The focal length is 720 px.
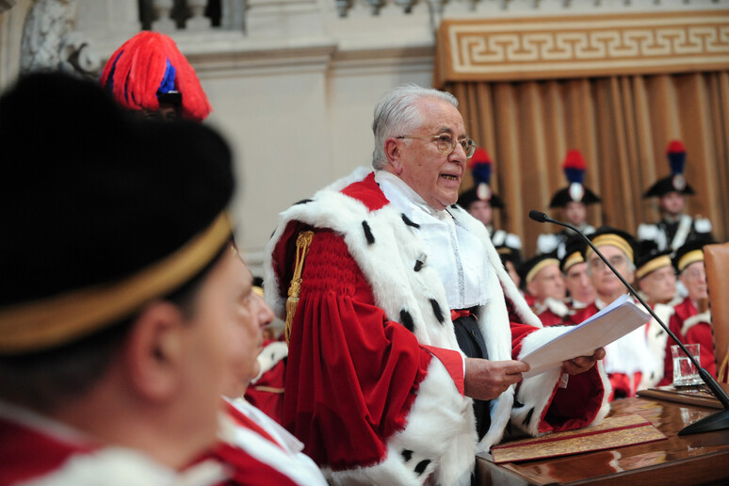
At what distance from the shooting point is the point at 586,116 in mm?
6453

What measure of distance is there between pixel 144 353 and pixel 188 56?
18.3 ft

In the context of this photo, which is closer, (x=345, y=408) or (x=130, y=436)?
(x=130, y=436)

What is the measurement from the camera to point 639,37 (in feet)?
20.9

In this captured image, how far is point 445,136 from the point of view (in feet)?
7.94

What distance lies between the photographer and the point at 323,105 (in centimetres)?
590

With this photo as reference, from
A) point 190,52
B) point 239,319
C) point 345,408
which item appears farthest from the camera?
point 190,52

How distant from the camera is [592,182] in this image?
6441mm

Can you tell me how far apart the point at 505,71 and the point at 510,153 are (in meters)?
0.71

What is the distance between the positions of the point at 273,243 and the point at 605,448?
113cm

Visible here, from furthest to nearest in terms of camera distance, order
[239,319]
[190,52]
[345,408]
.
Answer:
1. [190,52]
2. [345,408]
3. [239,319]

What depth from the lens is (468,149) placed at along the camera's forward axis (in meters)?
2.59

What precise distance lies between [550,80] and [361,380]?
5148 mm

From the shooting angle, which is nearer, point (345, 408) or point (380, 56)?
point (345, 408)

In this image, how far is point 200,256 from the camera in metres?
0.65

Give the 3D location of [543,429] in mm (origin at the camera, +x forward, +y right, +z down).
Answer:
(2186, 542, 562)

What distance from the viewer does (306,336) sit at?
6.75 ft

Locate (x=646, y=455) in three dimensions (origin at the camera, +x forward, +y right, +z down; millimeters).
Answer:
(1623, 633, 476)

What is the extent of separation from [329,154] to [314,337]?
4039mm

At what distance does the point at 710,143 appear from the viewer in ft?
21.5

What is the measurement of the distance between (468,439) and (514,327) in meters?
0.59

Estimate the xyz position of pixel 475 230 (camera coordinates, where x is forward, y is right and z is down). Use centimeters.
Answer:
(256, 39, -4)

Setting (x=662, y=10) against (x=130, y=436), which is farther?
(x=662, y=10)
